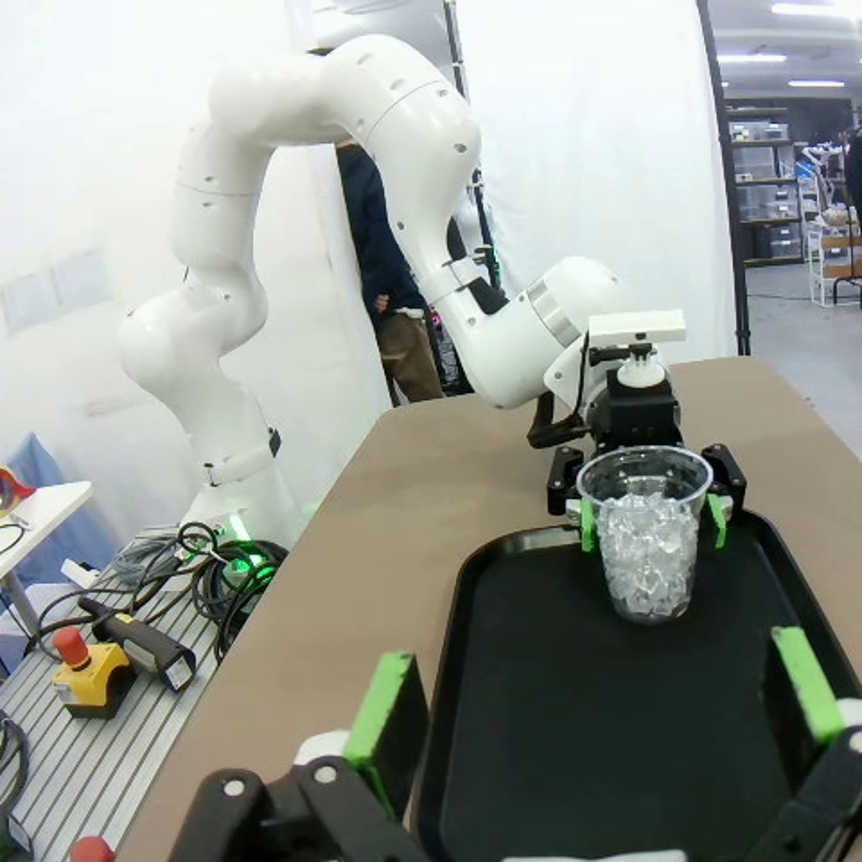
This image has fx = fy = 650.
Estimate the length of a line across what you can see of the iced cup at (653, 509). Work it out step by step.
True size ~ 12.1 cm
Opposite edges: (634, 447), (685, 610)
Size in pixels = sqrt((685 - 634)**2 + (610 - 447)**2) = 171 px
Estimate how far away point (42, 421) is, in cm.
200.1
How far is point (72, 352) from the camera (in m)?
1.89
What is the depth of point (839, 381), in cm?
304.8
